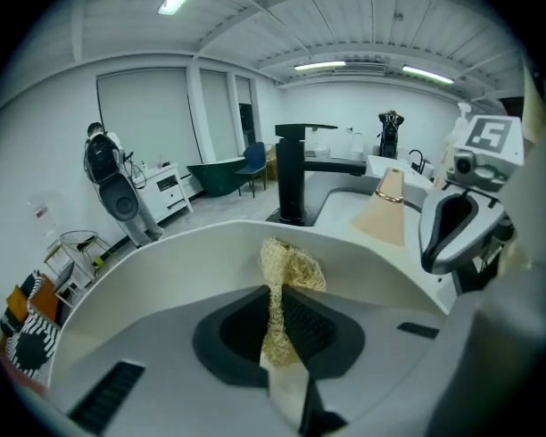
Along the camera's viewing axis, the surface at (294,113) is 3.78 metres out.
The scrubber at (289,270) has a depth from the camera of 0.10 metres.
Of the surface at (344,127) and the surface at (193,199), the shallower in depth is the surface at (193,199).
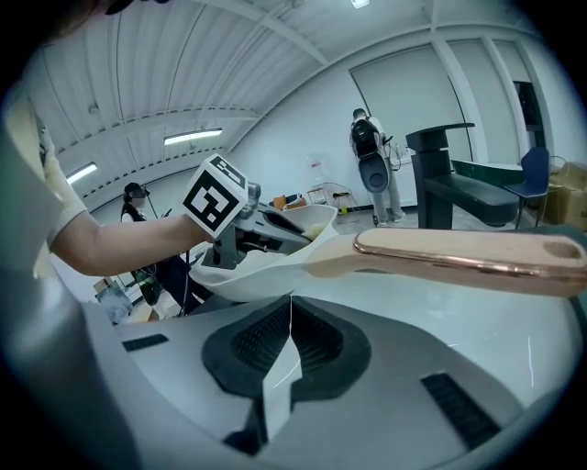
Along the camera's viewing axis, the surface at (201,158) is 3.58 metres out.
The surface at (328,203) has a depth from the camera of 2.54 metres.
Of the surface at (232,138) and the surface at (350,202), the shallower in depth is the surface at (350,202).
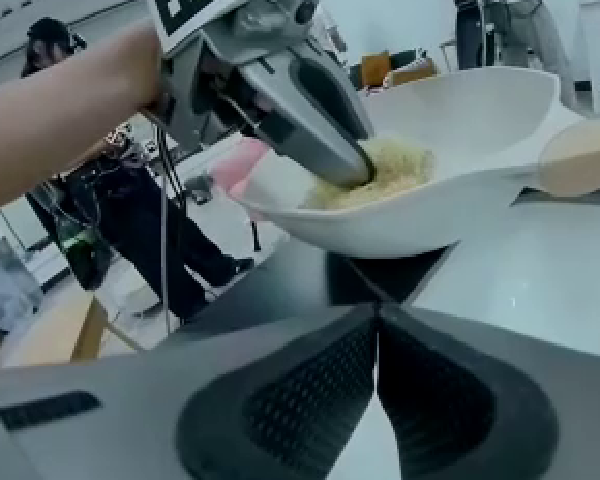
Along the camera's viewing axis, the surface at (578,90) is 1.62 metres out.
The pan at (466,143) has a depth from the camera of 0.33 metres.
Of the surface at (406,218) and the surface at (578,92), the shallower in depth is the surface at (406,218).
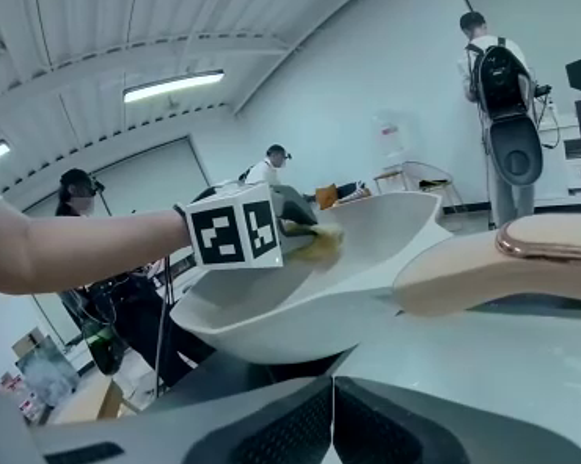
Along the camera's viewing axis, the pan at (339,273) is 0.37 metres out.
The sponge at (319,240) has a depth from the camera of 0.38 metres.
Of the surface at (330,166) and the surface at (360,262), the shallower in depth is the surface at (360,262).
